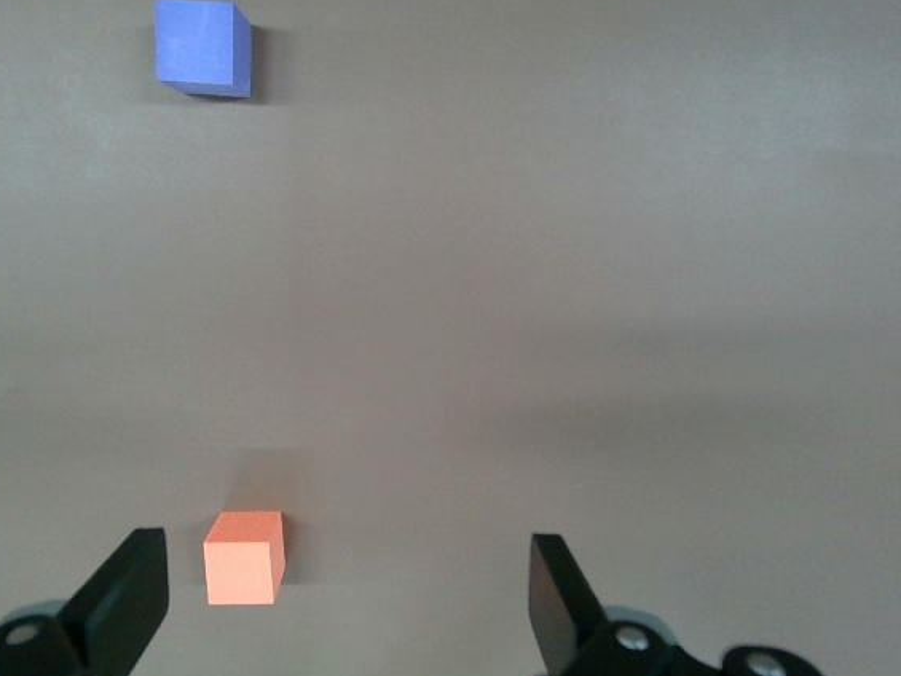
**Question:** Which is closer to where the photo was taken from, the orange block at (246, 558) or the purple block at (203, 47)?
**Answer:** The purple block.

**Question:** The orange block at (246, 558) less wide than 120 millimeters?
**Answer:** Yes.

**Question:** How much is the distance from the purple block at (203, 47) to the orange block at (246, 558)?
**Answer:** About 43.2 centimeters.

